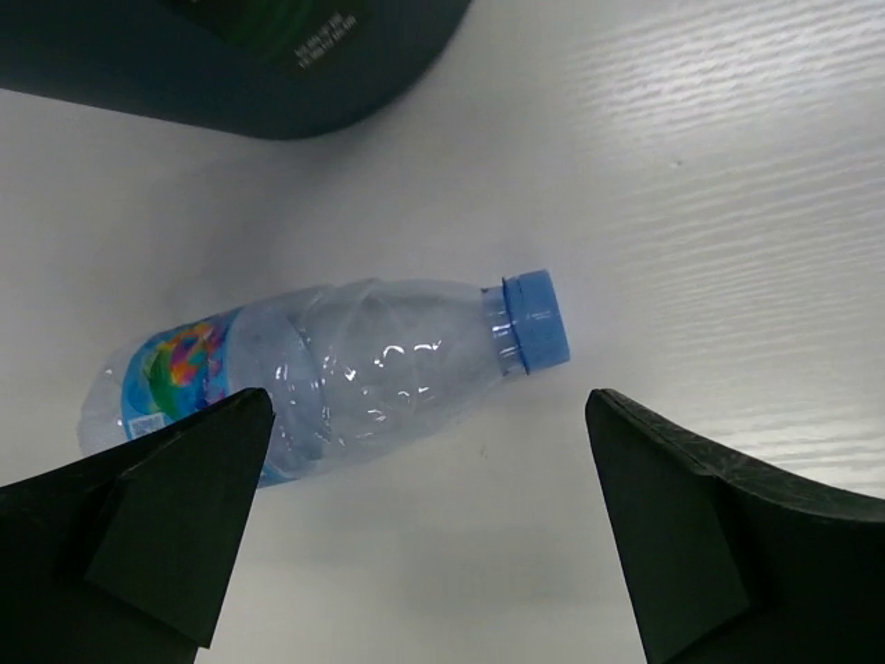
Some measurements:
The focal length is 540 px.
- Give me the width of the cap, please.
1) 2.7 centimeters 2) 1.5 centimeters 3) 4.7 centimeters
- 2) 1.5 centimeters
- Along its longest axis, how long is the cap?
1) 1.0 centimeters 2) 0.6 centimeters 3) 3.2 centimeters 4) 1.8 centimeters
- 3) 3.2 centimeters
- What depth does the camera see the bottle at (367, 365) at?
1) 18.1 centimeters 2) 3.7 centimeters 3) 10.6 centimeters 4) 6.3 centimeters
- 1) 18.1 centimeters
